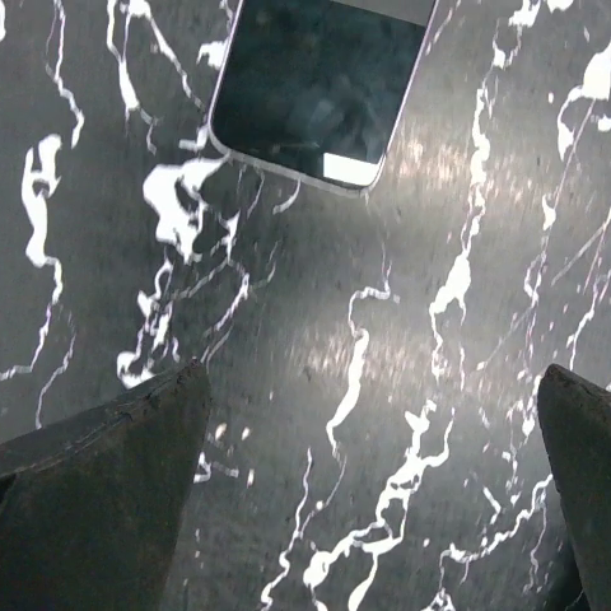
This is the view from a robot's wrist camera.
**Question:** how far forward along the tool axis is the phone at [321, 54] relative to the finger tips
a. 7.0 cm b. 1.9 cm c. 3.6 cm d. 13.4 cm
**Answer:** d. 13.4 cm

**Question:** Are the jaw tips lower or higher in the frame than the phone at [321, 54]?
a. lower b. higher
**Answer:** a. lower

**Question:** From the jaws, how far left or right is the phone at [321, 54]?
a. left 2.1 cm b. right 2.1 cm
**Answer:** a. left 2.1 cm

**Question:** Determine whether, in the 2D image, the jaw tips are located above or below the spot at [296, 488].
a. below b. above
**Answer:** b. above

